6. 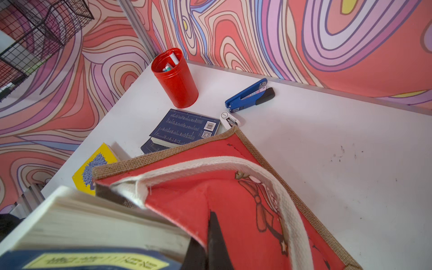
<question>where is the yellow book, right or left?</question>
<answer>left</answer>
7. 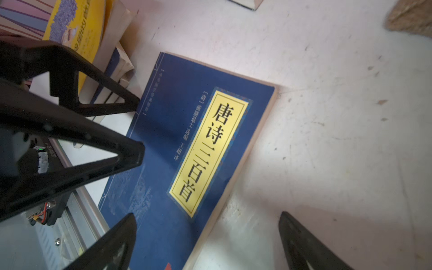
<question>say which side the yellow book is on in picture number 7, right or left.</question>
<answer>left</answer>
